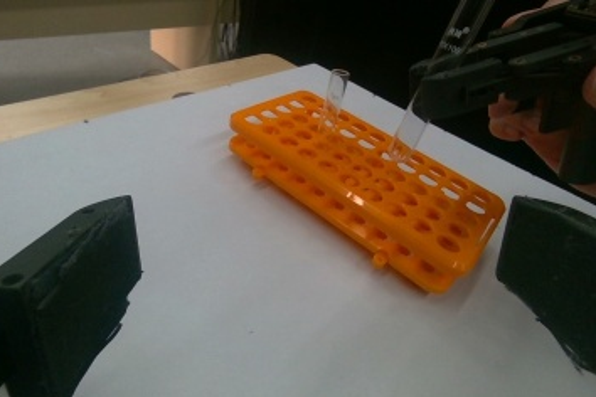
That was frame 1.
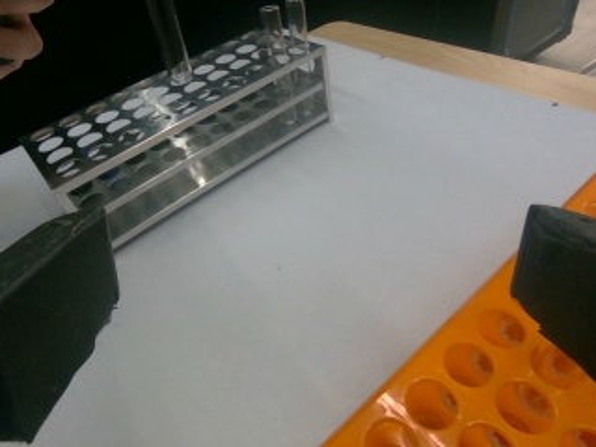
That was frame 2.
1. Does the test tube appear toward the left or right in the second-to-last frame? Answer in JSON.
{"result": "right"}
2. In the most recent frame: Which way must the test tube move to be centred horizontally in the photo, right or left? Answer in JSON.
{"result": "right"}
